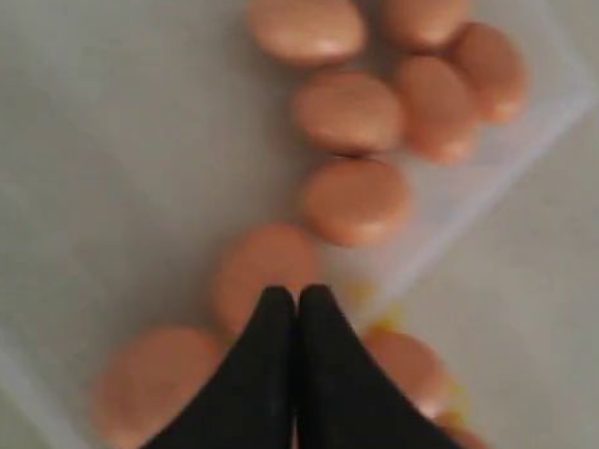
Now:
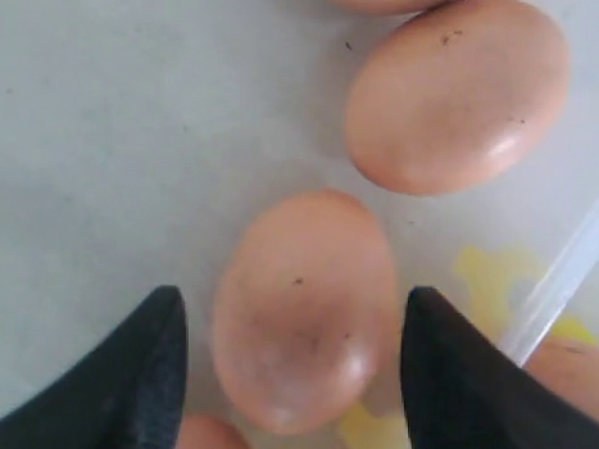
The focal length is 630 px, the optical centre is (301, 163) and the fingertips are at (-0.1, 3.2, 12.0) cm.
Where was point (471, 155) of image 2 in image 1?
[359, 225]
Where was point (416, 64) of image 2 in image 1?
[342, 176]
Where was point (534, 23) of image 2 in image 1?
[396, 176]
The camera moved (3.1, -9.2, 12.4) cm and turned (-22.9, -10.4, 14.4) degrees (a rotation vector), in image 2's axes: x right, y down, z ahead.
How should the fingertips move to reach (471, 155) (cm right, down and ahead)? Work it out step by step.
Match in image 1: (359, 225)
Lens distortion: small
Corrected for the turn = (359, 225) rotated by (22.9, 10.4, -14.4) degrees = (465, -67)
Parallax in y = -67 - 155 = -222 px
Pixels from centre = -67 - 163 = -230 px
Depth = (focal length * move down - pixels from centre * move ahead) / parallax = (630 * (-9.2) - (-230) * 12.4) / (-222) = (-5796 - (-2852)) / (-222) = -2944 / (-222) = 13.3 cm
Right of the camera = (x - centre x) * depth / focal length = (471 - 301) * 13.3 / 630 = 3.6 cm
Down from the camera = (y - centre y) * depth / focal length = (155 - 163) * 13.3 / 630 = -0.2 cm
Offset = (right, down, depth) - fingertips = (3.6, -0.2, 13.3) - (-0.1, 3.2, 12.0) = (3.7, -3.4, 1.3) cm
Between the fingers? no
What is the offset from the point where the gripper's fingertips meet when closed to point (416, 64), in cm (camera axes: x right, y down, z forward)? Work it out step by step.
Match in image 1: (342, 176)
Lens distortion: small
Corrected for the turn = (342, 176) rotated by (22.9, 10.4, -14.4) degrees = (436, -118)
Parallax in y = -118 - 64 = -182 px
Pixels from centre = -118 - 163 = -281 px
Depth = (focal length * move down - pixels from centre * move ahead) / parallax = (630 * (-9.2) - (-281) * 12.4) / (-182) = (-5796 - (-3484.4)) / (-182) = -2311.6 / (-182) = 12.7 cm
Right of the camera = (x - centre x) * depth / focal length = (416 - 301) * 12.7 / 630 = 2.3 cm
Down from the camera = (y - centre y) * depth / focal length = (64 - 163) * 12.7 / 630 = -2.0 cm
Offset = (right, down, depth) - fingertips = (2.3, -2.0, 12.7) - (-0.1, 3.2, 12.0) = (2.4, -5.2, 0.7) cm
Between the fingers? no
